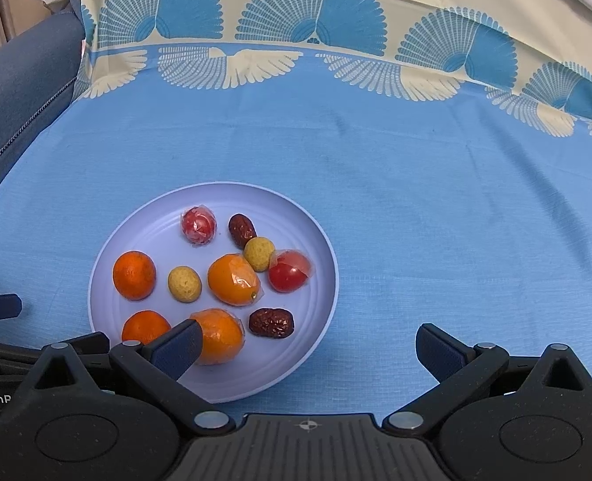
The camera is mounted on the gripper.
Judge whether the woven blue cloth at (401, 216) lies more than 70 cm away from the camera.
nope
Judge whether the spot at (526, 124) lies more than 33 cm away from the camera.
yep
Judge whether the spot at (251, 109) lies more than 30 cm away from the camera.
yep
Judge whether the spot at (577, 254) lies more than 16 cm away from the camera.
yep
Judge whether the spot at (64, 39) lies more than 30 cm away from the camera.
yep
Judge whether the spot at (474, 285) lies more than 60 cm away from the camera.
nope
